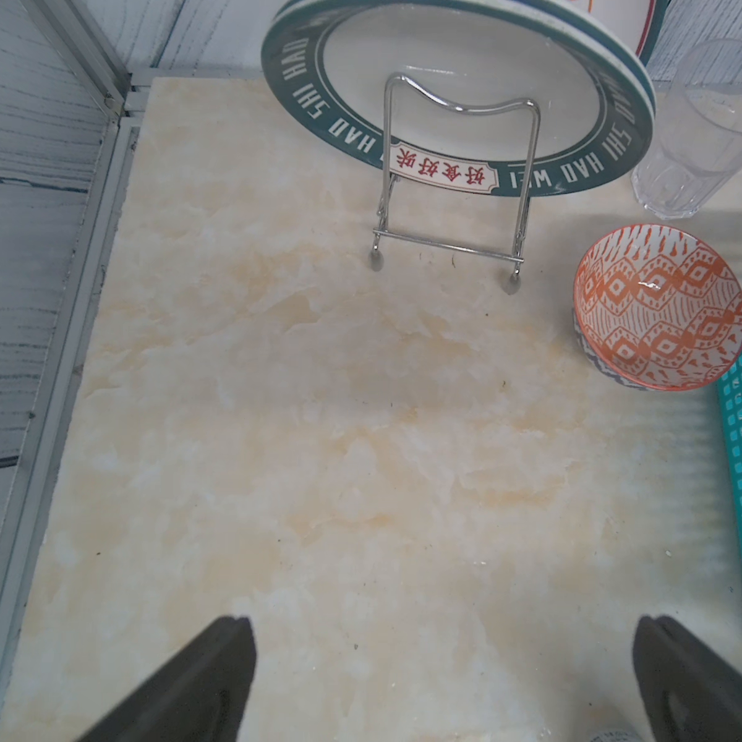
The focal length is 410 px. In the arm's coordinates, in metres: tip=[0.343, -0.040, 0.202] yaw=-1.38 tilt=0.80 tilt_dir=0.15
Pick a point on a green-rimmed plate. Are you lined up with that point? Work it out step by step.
Green-rimmed plate: pixel (419, 34)
Going straight down, the gripper lands at: (419, 572)
Offset right in the picture ≈ -0.005 m
Offset up in the picture ≈ 0.218 m
Picture right, in the arm's axes = (cos(yaw), sin(yaw)) = (cos(-1.38), sin(-1.38)) = (0.190, -0.982)
Picture up, in the arm's axes = (-sin(yaw), cos(yaw)) = (0.982, 0.190)
Move = offset right × picture right + offset up × picture up = -0.005 × (0.190, -0.982) + 0.218 × (0.982, 0.190) = (0.213, 0.046) m
New position = tip + move = (0.343, -0.040) + (0.213, 0.046) = (0.556, 0.006) m
Length of the move = √(0.213² + 0.046²) = 0.218 m
Lined up (within 0.02 m)? 0.218 ≥ 0.02, so no
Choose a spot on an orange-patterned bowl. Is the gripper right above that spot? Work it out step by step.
Orange-patterned bowl: pixel (658, 295)
Going straight down, the gripper lands at: (419, 572)
Offset right in the picture ≈ 0.182 m
Offset up in the picture ≈ 0.187 m
Picture right, in the arm's axes = (cos(yaw), sin(yaw)) = (cos(-1.38), sin(-1.38)) = (0.190, -0.982)
Picture up, in the arm's axes = (-sin(yaw), cos(yaw)) = (0.982, 0.190)
Move = offset right × picture right + offset up × picture up = 0.182 × (0.190, -0.982) + 0.187 × (0.982, 0.190) = (0.218, -0.143) m
New position = tip + move = (0.343, -0.040) + (0.218, -0.143) = (0.561, -0.183) m
Length of the move = √(0.218² + (-0.143)²) = 0.261 m
Lined up (within 0.02 m)? 0.261 ≥ 0.02, so no
